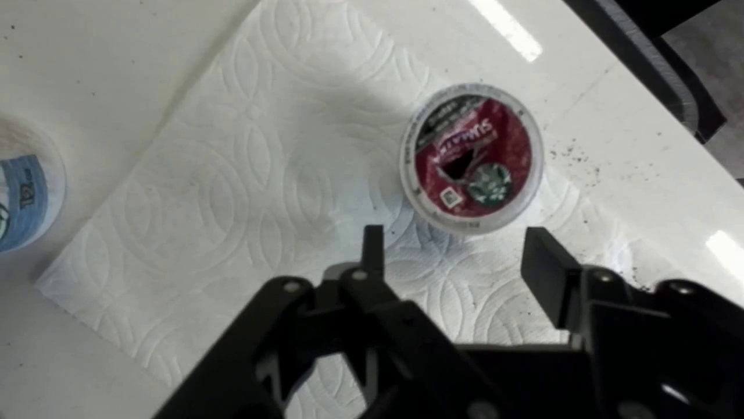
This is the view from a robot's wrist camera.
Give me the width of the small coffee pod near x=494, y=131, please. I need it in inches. Approximately 1.9 in.
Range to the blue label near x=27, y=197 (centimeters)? Approximately 16.0 cm.
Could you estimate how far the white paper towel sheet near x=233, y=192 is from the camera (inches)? Approximately 7.4 in.
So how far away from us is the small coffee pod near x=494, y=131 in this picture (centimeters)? Approximately 14.7 cm.
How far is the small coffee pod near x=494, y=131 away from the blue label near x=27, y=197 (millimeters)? Approximately 174 mm.
